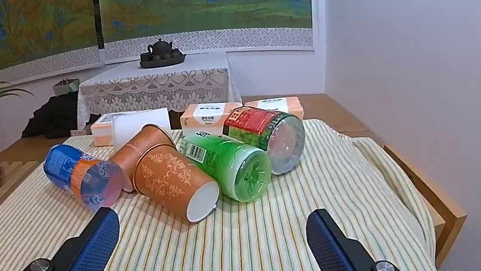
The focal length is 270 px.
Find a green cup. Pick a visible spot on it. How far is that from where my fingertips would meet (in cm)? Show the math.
Where the fingertips would meet: pixel (214, 210), depth ≈ 12.9 cm
Green cup: pixel (232, 167), depth ≈ 29.3 cm
Forward = object depth − fingertip depth = 29.3 − 12.9 = 16.4 cm
Right of the fingertips ≈ 2.2 cm
Down from the fingertips ≈ -0.3 cm
Total distance = √(forward² + right² + down²) = √(16.4² + 2.2² + (-0.3)²) = 16.5 cm
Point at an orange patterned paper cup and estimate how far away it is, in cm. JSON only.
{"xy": [173, 184], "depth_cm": 27.6}
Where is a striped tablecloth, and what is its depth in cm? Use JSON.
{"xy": [254, 263], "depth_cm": 22.9}
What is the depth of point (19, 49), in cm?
170.2
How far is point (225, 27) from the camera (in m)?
1.676
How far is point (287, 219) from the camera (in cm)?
27.9
